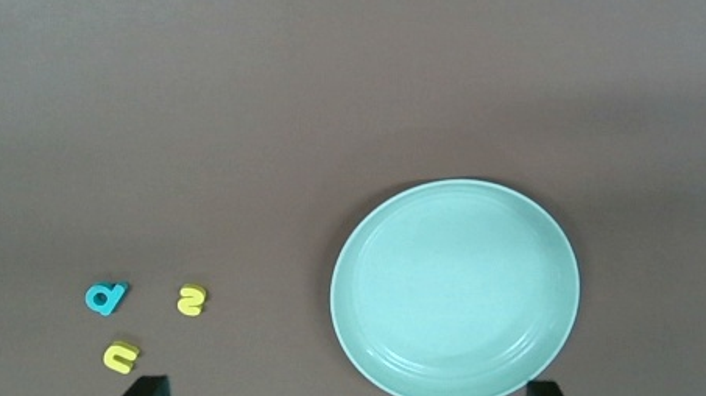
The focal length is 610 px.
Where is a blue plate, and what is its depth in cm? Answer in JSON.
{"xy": [457, 281], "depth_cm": 49.6}
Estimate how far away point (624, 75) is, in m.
0.46
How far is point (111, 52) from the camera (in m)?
0.44
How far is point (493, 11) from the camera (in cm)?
44.6
